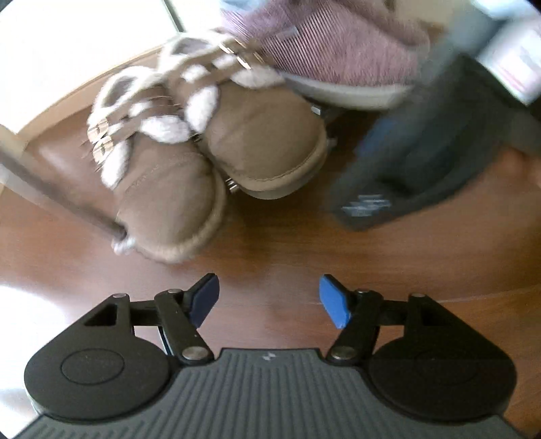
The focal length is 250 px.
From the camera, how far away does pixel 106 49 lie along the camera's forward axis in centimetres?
46.3

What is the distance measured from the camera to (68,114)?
0.75 meters

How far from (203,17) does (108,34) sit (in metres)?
0.30

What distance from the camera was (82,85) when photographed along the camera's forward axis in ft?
1.95

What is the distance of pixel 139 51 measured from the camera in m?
0.49

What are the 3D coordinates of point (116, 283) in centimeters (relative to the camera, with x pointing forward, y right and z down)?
(42.6, -31.3, 12.9)

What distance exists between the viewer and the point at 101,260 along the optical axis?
0.46 m

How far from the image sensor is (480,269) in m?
0.27

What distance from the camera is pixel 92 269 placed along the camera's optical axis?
1.474 feet

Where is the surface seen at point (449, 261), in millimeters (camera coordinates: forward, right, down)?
(282, 255, 60)

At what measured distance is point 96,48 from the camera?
45.5cm

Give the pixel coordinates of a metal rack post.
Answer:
(57, 199)

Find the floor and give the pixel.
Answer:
(338, 256)
